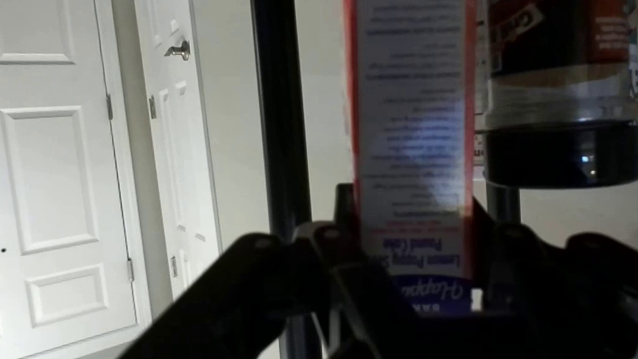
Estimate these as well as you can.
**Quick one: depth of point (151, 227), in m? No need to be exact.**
Estimated at 2.15 metres.

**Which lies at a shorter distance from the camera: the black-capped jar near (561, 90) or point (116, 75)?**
The black-capped jar near (561, 90).

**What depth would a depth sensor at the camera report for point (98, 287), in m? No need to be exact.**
I'd say 2.04 metres.

